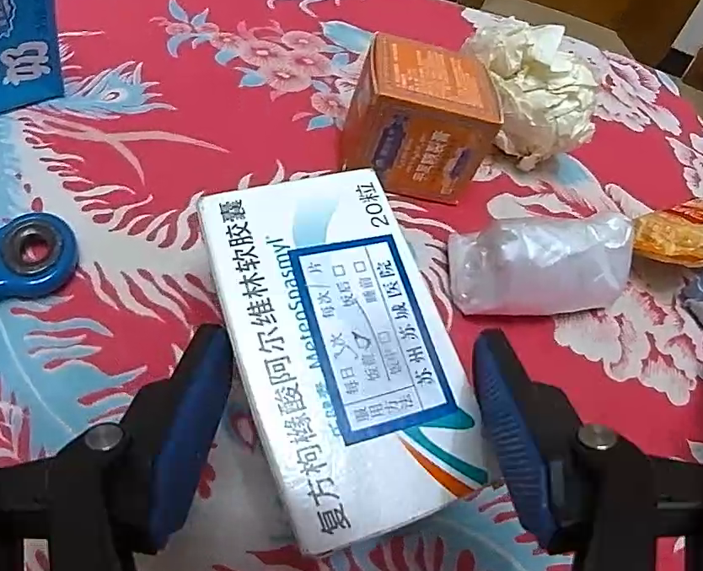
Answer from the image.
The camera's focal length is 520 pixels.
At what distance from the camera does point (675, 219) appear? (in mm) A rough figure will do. It's roughly 201 mm from the lens.
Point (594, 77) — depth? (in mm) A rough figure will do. 203 mm, roughly.
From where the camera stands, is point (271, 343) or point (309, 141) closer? Point (271, 343) is nearer.
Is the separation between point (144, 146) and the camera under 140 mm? no
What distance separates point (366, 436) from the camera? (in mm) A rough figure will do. Roughly 108 mm.
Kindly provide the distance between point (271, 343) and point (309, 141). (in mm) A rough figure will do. Roughly 116 mm in a straight line.
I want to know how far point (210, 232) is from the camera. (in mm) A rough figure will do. Roughly 120 mm.
